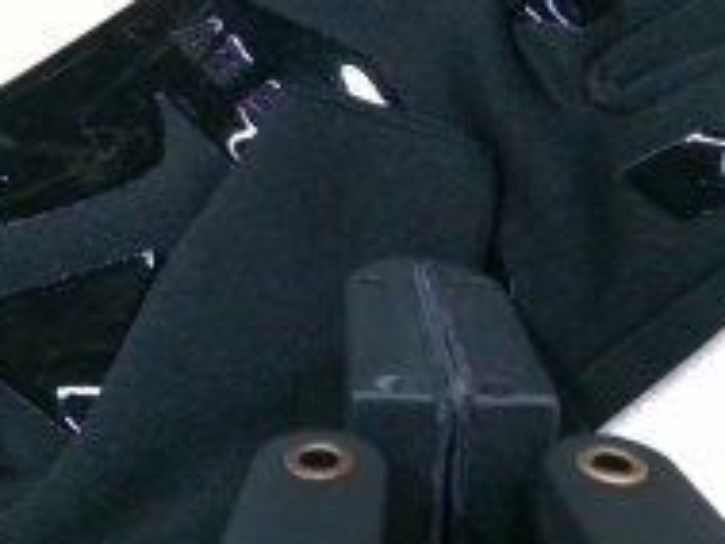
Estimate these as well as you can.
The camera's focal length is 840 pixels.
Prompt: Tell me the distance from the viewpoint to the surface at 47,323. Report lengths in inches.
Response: Depth: 4.0 inches.

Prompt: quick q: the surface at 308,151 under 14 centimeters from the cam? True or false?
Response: true

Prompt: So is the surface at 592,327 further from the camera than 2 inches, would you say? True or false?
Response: true

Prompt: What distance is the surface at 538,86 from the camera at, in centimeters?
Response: Somewhere near 11.4 centimeters.

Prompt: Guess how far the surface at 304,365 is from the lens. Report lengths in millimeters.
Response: 100 millimeters from the camera.

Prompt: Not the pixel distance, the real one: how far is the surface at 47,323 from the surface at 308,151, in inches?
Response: My estimate is 1.6 inches.

